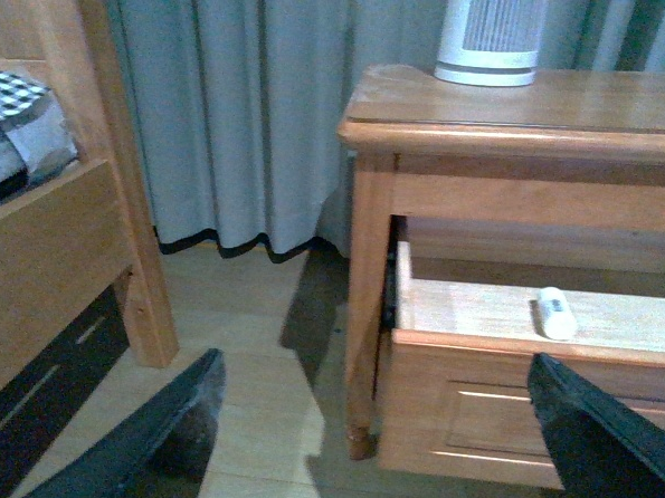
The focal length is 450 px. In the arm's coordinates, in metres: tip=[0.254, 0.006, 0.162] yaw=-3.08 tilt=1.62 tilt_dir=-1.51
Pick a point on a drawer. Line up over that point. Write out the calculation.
Drawer: pixel (513, 392)
Where the gripper would land: below the picture
Offset right in the picture ≈ 0.132 m
Offset up in the picture ≈ 0.174 m
Picture right, in the arm's axes = (cos(yaw), sin(yaw)) = (cos(-3.08), sin(-3.08)) = (-0.998, -0.062)
Picture up, in the arm's axes = (-sin(yaw), cos(yaw)) = (0.062, -0.998)
Move = offset right × picture right + offset up × picture up = 0.132 × (-0.998, -0.062) + 0.174 × (0.062, -0.998) = (-0.121, -0.182) m
Goal = tip + move = (0.254, 0.006) + (-0.121, -0.182) = (0.133, -0.176) m
Distance to move = √((-0.121)² + (-0.182)²) = 0.219 m
Lined up to begin with (within 0.02 m)? 0.219 ≥ 0.02, so no
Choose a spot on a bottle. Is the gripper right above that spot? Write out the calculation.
Bottle: pixel (557, 313)
Where the gripper would land: below the picture
Offset right in the picture ≈ 0.232 m
Offset up in the picture ≈ 0.312 m
Picture right, in the arm's axes = (cos(yaw), sin(yaw)) = (cos(-3.08), sin(-3.08)) = (-0.998, -0.062)
Picture up, in the arm's axes = (-sin(yaw), cos(yaw)) = (0.062, -0.998)
Move = offset right × picture right + offset up × picture up = 0.232 × (-0.998, -0.062) + 0.312 × (0.062, -0.998) = (-0.212, -0.326) m
Goal = tip + move = (0.254, 0.006) + (-0.212, -0.326) = (0.042, -0.320) m
Distance to move = √((-0.212)² + (-0.326)²) = 0.389 m
Lined up (within 0.02 m)? 0.389 ≥ 0.02, so no
